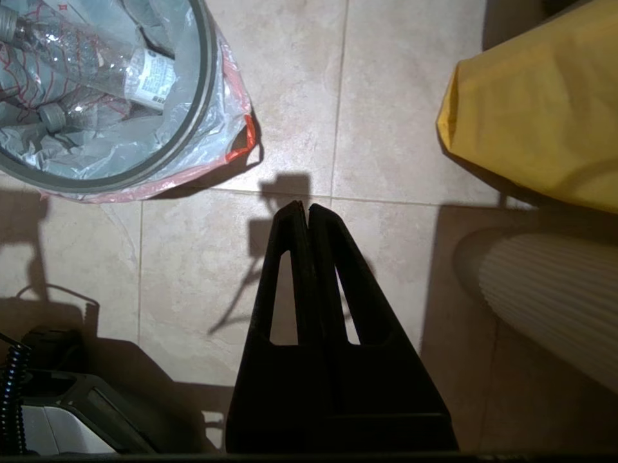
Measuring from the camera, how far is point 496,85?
0.54 m

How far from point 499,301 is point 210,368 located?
0.46 m

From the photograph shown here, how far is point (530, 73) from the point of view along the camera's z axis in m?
0.48

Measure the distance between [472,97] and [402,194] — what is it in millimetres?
175

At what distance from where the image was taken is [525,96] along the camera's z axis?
1.636 ft

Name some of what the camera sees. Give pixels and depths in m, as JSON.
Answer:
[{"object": "bin", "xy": [73, 184], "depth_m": 0.378}]

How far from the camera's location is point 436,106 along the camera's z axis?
0.67 m

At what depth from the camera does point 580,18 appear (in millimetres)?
415

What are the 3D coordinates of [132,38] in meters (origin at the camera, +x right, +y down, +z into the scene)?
(-0.198, -0.217, 0.445)

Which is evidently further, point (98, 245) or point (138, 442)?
point (98, 245)

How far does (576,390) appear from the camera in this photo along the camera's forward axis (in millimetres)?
753

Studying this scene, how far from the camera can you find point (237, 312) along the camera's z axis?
68.3 centimetres

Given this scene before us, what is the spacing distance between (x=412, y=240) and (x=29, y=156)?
54.9 centimetres

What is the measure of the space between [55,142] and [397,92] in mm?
491

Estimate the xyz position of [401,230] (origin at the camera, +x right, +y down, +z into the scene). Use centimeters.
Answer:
(14.8, -0.1, 69.1)

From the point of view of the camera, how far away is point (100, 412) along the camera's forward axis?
1.491 feet

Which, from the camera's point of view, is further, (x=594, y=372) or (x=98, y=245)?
(x=98, y=245)

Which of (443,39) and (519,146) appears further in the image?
(443,39)
